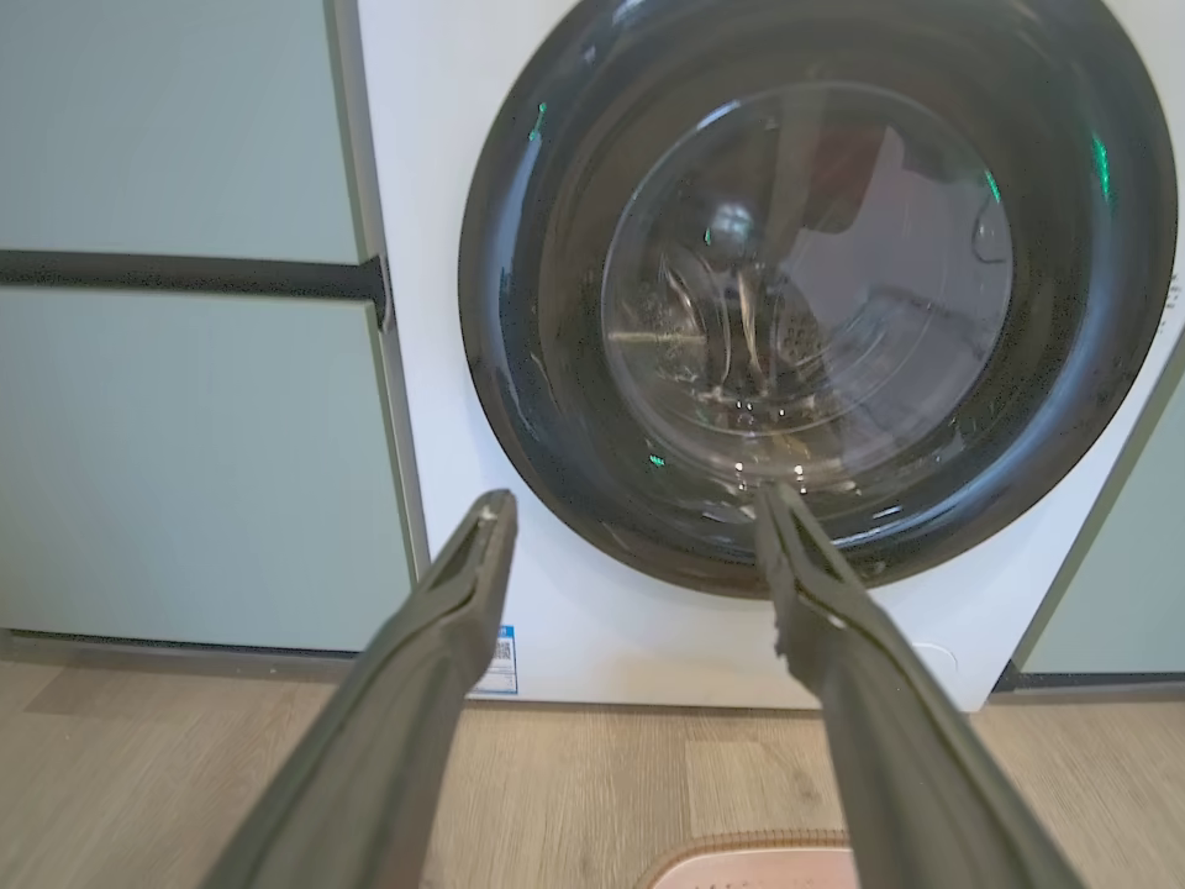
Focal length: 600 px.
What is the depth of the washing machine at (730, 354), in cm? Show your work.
Real span: about 60.1 cm
Endpoints: (400, 354), (1168, 354)
Span in pixels = 1168 - 400 = 768 px
Distance from the camera = focal length * real span / span in pixels = 600 * 60.1 / 768 = 47.0 cm
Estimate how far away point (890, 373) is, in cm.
49.4
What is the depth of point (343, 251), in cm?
42.3
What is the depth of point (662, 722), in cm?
67.9
